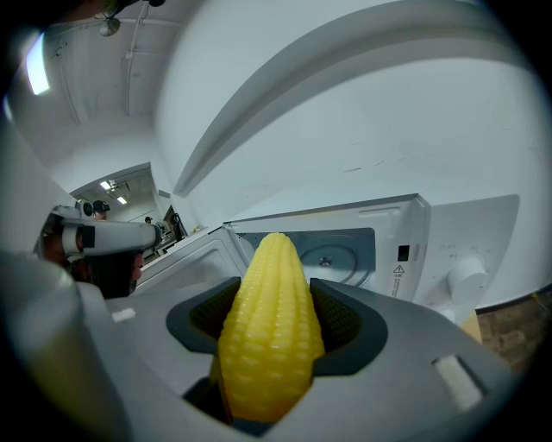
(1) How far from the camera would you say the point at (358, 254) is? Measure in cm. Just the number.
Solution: 31.8
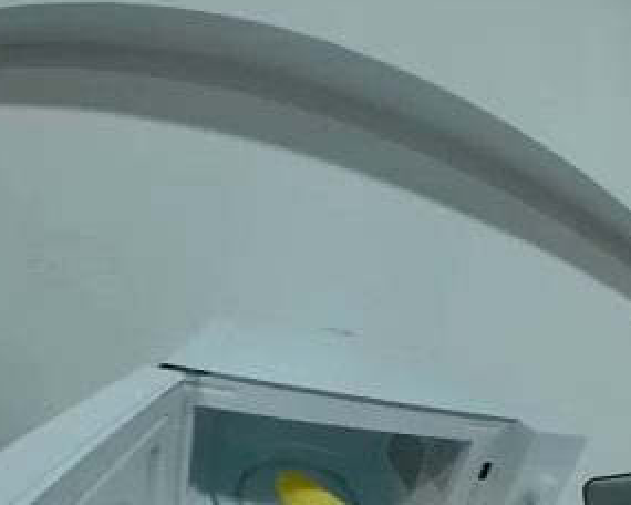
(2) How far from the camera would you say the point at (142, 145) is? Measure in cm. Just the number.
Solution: 70.5
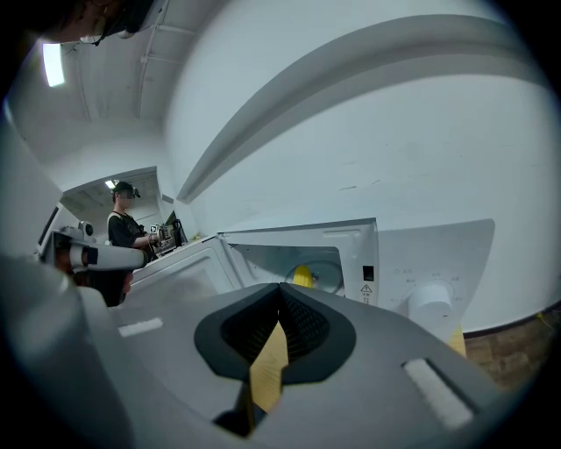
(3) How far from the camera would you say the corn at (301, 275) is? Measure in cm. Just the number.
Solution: 32.5
